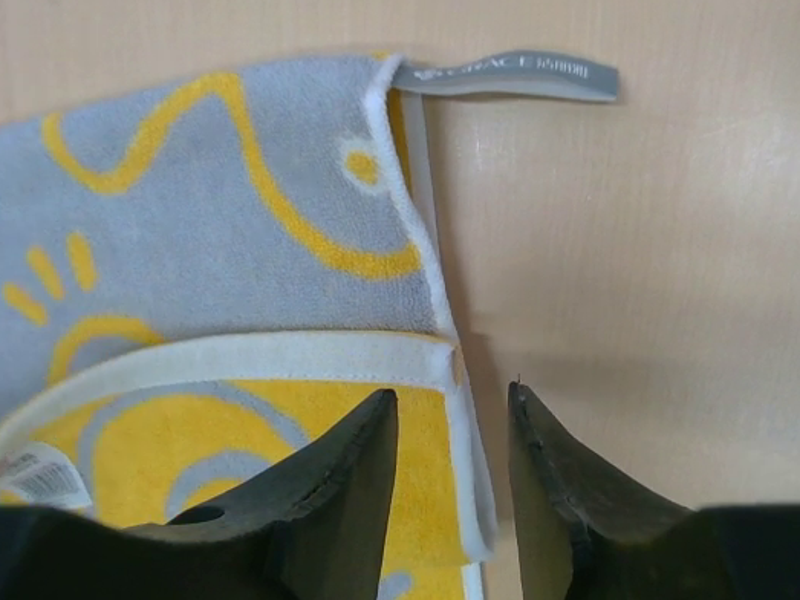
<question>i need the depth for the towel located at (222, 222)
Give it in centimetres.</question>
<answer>Close to 19.6 cm.</answer>
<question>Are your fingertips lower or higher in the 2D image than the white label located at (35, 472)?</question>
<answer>The fingertips are higher in the 2D image.</answer>
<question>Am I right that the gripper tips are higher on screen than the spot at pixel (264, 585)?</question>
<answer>Yes.</answer>
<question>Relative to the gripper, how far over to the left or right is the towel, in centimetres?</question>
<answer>It comes to 7.6 cm to the left.</answer>
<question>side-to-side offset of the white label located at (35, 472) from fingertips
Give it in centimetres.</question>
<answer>Estimate: 16.1 cm to the left.</answer>
